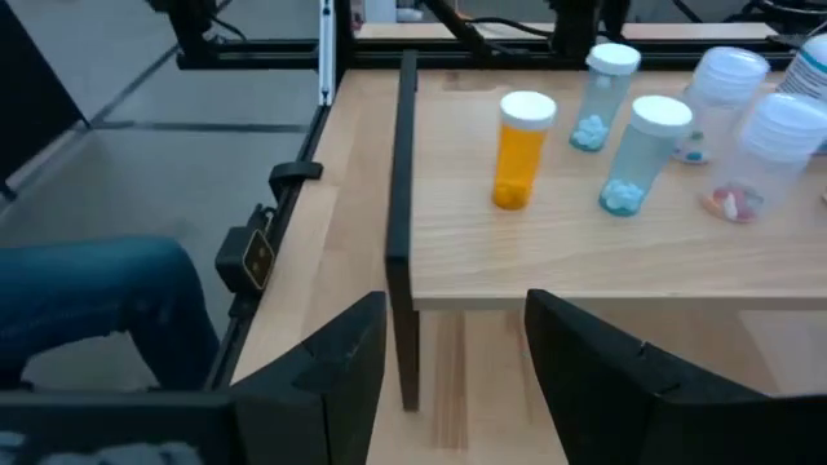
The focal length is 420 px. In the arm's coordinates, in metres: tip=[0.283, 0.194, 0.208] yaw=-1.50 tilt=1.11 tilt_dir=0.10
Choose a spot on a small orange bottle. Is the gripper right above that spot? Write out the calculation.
Small orange bottle: pixel (526, 107)
Spot straight below the gripper: (455, 410)
Offset right in the image ≈ 0.041 m
Offset up in the image ≈ 0.120 m
Image right, in the arm's axes = (cos(yaw), sin(yaw)) = (cos(-1.50), sin(-1.50)) = (0.071, -0.997)
Image up, in the arm's axes = (-sin(yaw), cos(yaw)) = (0.997, 0.071)
Move = offset right · image right + offset up · image up = 0.041 · (0.071, -0.997) + 0.120 · (0.997, 0.071) = (0.123, -0.032) m
New position = tip + move = (0.283, 0.194) + (0.123, -0.032) = (0.406, 0.162) m
Distance to move = √(0.123² + (-0.032)²) = 0.127 m
Lined up (within 0.02 m)? 0.127 ≥ 0.02, so no
